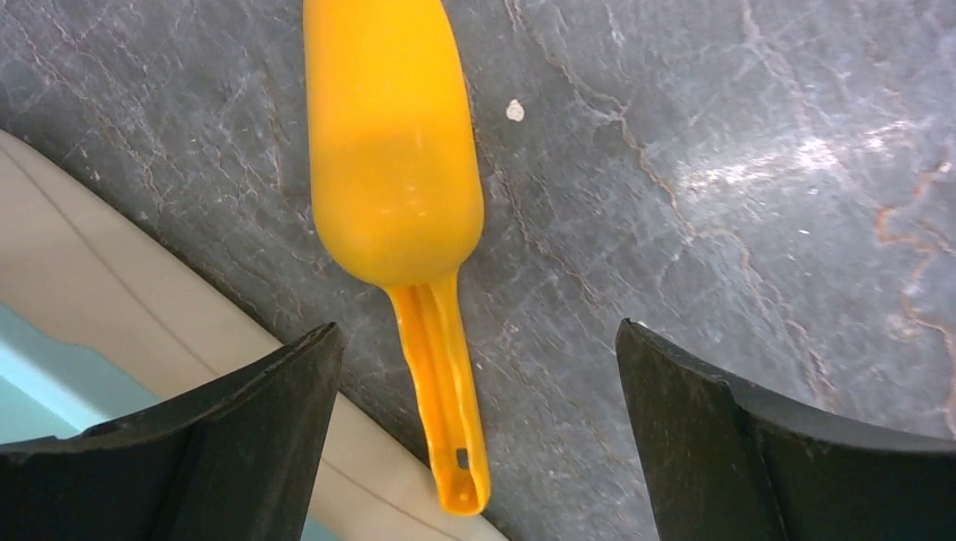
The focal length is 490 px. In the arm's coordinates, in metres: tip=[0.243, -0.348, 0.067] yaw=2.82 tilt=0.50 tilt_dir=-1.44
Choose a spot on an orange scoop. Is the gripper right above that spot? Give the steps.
Orange scoop: at (396, 185)
Spot straight below the gripper: (512, 263)
Gap right in the picture ≈ -0.031 m
Gap up in the picture ≈ 0.039 m
Picture right, in the arm's axes = (cos(yaw), sin(yaw)) = (cos(2.82), sin(2.82)) = (-0.949, 0.316)
Picture up, in the arm's axes = (-sin(yaw), cos(yaw)) = (-0.316, -0.949)
Move = gap right * picture right + gap up * picture up = -0.031 * (-0.949, 0.316) + 0.039 * (-0.316, -0.949) = (0.017, -0.047) m
Target = tip + move = (0.243, -0.348) + (0.017, -0.047) = (0.260, -0.395) m
Distance to move = sqrt(0.017^2 + (-0.047)^2) = 0.050 m
Lined up (within 0.02 m)? 0.050 >= 0.02, so no
